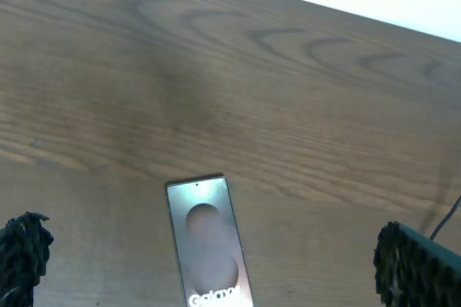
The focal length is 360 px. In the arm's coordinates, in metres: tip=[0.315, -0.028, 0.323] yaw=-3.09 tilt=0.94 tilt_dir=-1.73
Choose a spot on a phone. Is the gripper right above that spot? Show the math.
Phone: at (202, 220)
Spot straight below the gripper: (124, 278)
Error right in the image ~ 0.085 m
Error up in the image ~ 0.066 m
Image right, in the arm's axes = (cos(yaw), sin(yaw)) = (cos(-3.09), sin(-3.09)) = (-0.999, -0.052)
Image up, in the arm's axes = (-sin(yaw), cos(yaw)) = (0.052, -0.999)
Move = error right * image right + error up * image up = 0.085 * (-0.999, -0.052) + 0.066 * (0.052, -0.999) = (-0.081, -0.070) m
Goal = tip + move = (0.315, -0.028) + (-0.081, -0.070) = (0.234, -0.098) m
Distance to move = sqrt((-0.081)**2 + (-0.070)**2) = 0.107 m
Lined up (within 0.02 m)? 0.107 >= 0.02, so no
